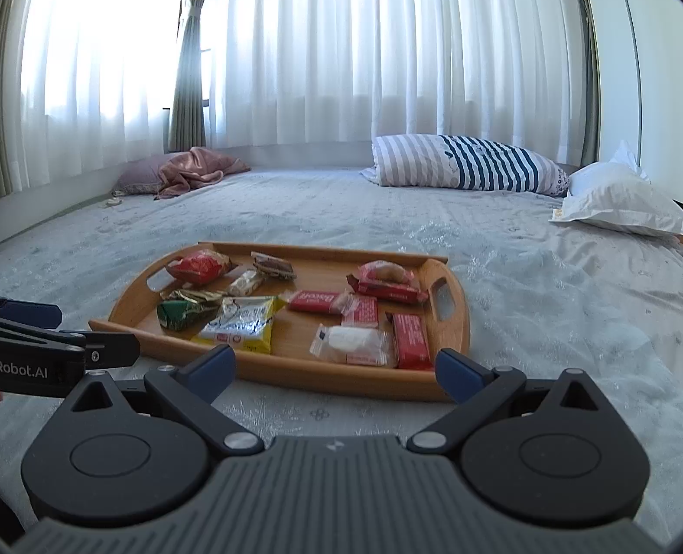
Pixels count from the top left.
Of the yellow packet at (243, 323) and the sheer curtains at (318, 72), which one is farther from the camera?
the sheer curtains

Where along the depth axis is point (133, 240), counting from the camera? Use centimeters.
56.2 centimeters.

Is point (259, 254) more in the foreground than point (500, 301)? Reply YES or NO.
NO.

